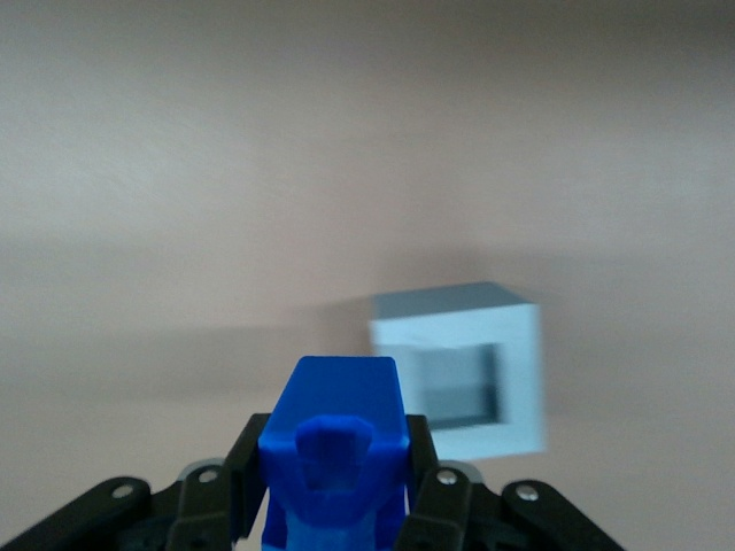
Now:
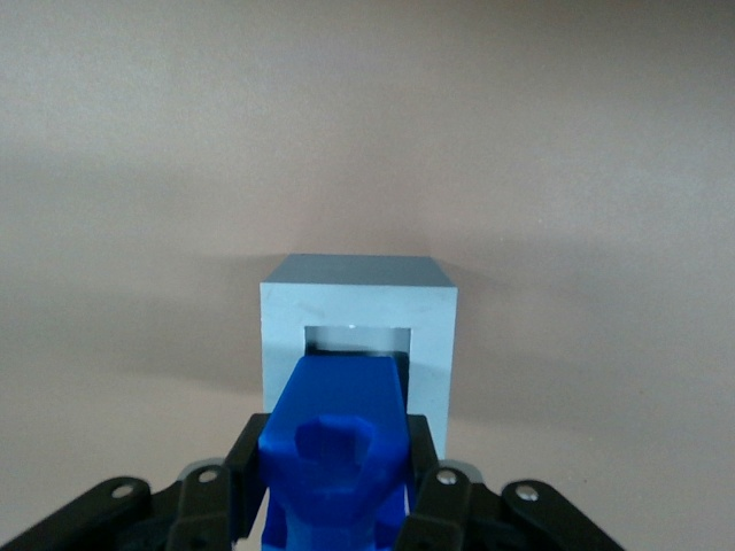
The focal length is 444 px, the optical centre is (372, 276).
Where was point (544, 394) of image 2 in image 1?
[603, 388]
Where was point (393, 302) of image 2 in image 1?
[478, 323]
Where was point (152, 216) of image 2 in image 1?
[247, 279]
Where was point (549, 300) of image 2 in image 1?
[594, 304]
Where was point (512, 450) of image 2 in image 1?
[582, 443]
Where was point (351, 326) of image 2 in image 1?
[446, 348]
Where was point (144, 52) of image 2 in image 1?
[230, 145]
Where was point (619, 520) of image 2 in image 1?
[689, 497]
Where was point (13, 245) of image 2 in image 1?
[131, 319]
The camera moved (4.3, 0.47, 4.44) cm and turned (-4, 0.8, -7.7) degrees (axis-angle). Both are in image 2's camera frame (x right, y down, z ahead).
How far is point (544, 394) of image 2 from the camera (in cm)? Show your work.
Same point in image 1: (603, 388)
Lens distortion: small
Corrected for the turn = (603, 388) rotated by (4, -0.8, 7.7) degrees = (577, 384)
Disparity in x = 577 - 544 = 33 px
Pixels from centre = 577 - 372 = 205 px
Depth = (focal length * move right - pixels from centre * move ahead) / disparity = (444 * 4.3 - 205 * 4.44) / 33 = (1909.2 - 910.2) / 33 = 999 / 33 = 30.3 cm
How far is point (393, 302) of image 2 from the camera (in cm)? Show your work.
Same point in image 1: (478, 323)
Lens distortion: small
Corrected for the turn = (478, 323) rotated by (4, -0.8, 7.7) degrees = (466, 305)
Disparity in x = 466 - 393 = 73 px
Pixels from centre = 466 - 372 = 94 px
Depth = (focal length * move right - pixels from centre * move ahead) / disparity = (444 * 4.3 - 94 * 4.44) / 73 = (1909.2 - 417.36) / 73 = 1491.84 / 73 = 20.4 cm
